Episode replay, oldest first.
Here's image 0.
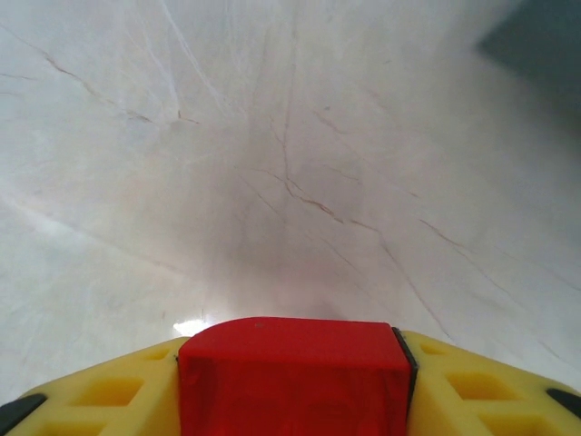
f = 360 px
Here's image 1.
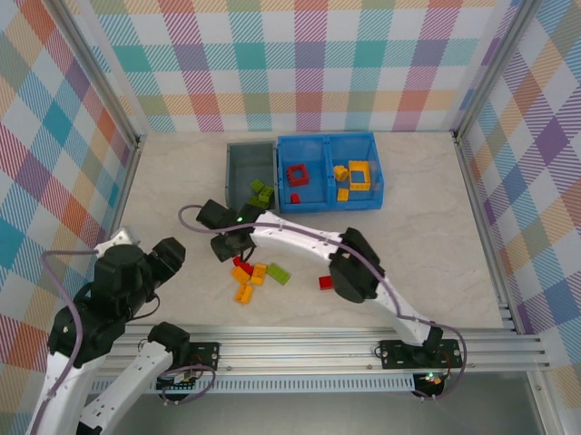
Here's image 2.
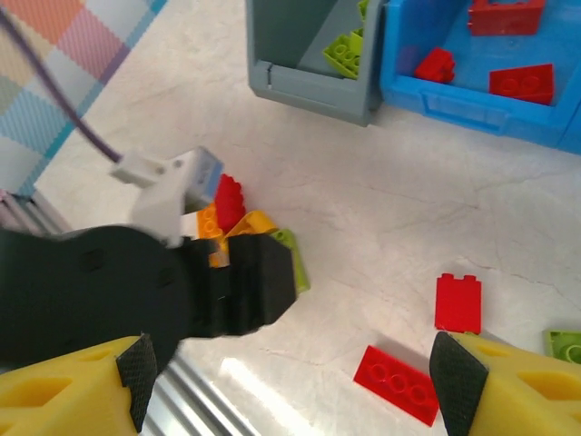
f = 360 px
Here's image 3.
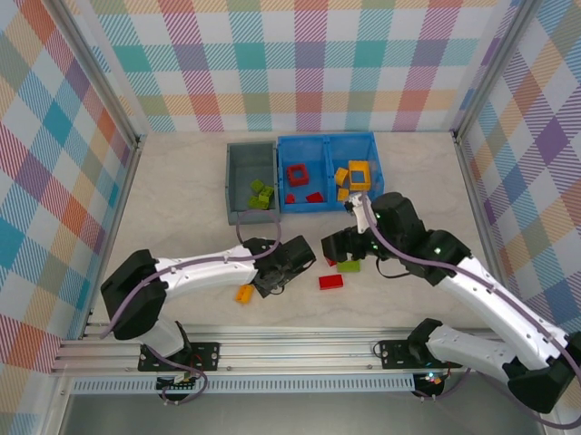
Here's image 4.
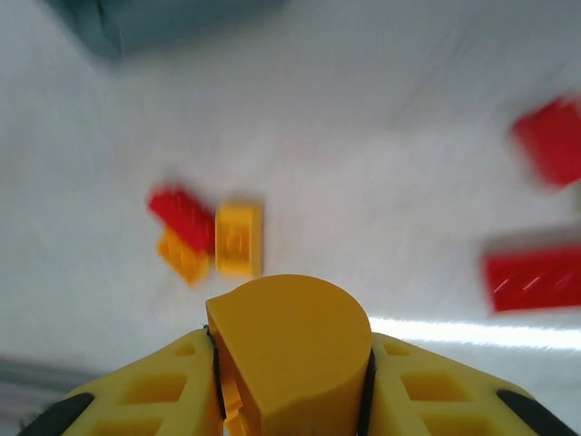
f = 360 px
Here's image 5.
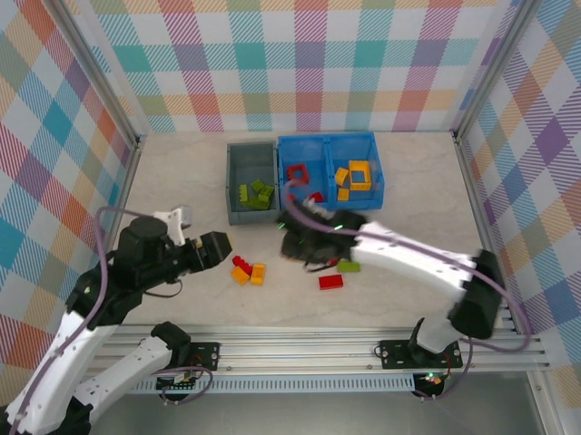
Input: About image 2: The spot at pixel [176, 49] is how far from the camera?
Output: 58.0 cm.
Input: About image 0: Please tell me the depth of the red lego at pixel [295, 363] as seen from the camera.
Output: 7.0 cm.
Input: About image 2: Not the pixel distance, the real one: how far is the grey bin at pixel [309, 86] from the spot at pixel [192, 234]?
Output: 21.7 cm.
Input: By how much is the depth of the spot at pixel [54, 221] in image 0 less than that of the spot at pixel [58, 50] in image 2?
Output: 47.0 cm.
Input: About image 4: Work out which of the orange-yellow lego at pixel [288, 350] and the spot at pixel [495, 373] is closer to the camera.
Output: The orange-yellow lego at pixel [288, 350].
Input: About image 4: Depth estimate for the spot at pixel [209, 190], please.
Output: 30.1 cm.
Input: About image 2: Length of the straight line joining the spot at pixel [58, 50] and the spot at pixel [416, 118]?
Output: 60.6 cm.
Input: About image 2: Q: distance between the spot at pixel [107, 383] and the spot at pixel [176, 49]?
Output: 61.3 cm.
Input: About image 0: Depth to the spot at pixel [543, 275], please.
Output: 12.2 cm.
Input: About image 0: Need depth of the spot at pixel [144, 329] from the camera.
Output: 13.6 cm.
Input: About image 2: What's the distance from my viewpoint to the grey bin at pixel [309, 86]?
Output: 36.5 cm.
